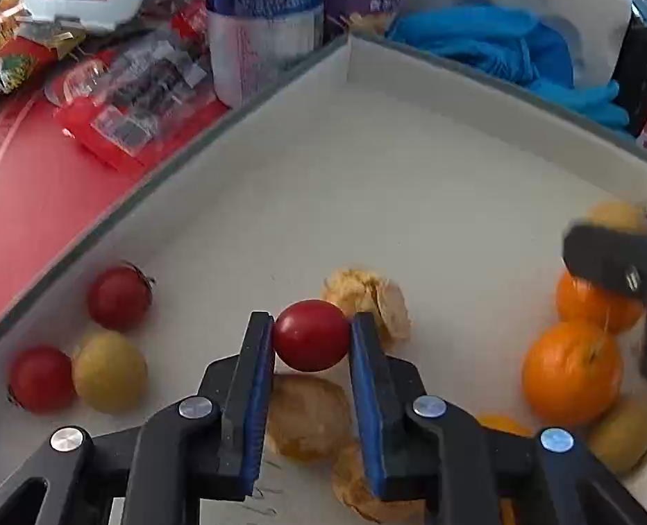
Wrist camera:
- Tell me how far into the scene pixel (379, 186) sits, measured from the camera.
- 7.5 inches
- What distance is there between pixel (117, 351) and pixel (398, 386)?
- 3.2 inches
- Is pixel (398, 386) in front of pixel (248, 249), as seen from the camera?
- Yes
